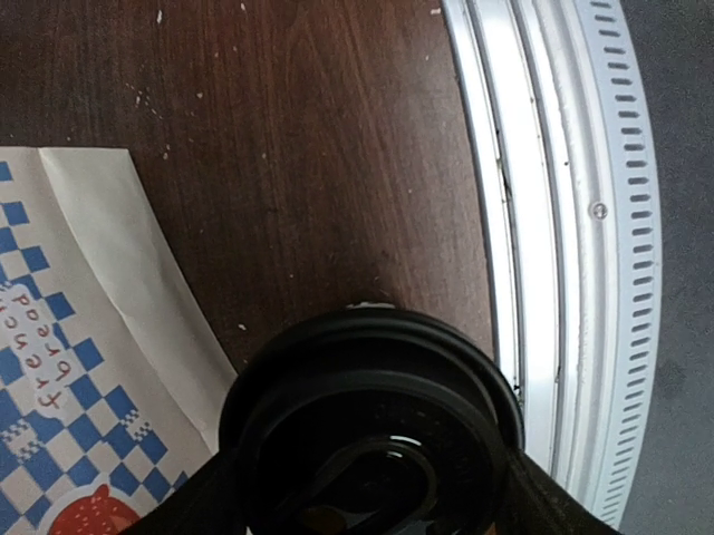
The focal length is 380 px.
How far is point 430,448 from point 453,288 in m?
0.142

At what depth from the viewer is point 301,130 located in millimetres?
202

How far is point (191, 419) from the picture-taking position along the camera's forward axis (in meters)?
0.161

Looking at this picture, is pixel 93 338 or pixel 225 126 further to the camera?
pixel 225 126

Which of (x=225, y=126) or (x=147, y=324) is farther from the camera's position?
(x=225, y=126)

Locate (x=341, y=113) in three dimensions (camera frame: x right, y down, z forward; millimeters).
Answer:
(-14, -94, 199)

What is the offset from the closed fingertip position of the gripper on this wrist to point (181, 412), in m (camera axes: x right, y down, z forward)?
(-0.090, 0.011, 0.064)

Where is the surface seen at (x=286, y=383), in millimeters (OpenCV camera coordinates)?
(-19, 25, 84)

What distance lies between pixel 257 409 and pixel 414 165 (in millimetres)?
160

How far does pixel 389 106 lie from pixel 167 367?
0.598 ft

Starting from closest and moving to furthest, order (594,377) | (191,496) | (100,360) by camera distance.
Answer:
(191,496), (100,360), (594,377)

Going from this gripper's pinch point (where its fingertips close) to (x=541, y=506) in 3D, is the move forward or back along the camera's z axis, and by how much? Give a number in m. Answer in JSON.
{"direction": "back", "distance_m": 0.030}

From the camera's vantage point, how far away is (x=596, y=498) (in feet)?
0.807

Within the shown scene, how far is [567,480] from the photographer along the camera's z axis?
0.243 metres

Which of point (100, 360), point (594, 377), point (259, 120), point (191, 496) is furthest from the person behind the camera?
point (594, 377)

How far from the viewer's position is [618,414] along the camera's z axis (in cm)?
22.8

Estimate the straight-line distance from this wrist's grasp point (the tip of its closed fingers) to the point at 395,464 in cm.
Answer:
1.2

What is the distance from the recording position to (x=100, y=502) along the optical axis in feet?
0.303

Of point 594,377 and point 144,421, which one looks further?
point 594,377

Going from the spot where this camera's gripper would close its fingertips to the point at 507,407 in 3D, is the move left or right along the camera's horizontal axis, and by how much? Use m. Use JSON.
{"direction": "right", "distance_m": 0.037}

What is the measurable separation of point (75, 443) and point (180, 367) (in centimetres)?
7.8

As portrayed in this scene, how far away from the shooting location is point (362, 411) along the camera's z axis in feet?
0.280

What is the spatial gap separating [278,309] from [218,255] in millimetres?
50

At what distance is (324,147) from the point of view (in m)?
0.204

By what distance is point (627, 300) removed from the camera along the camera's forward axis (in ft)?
0.689

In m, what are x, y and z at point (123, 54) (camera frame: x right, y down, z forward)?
(-0.172, -0.158, 0.193)

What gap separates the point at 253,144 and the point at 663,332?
1.002 ft
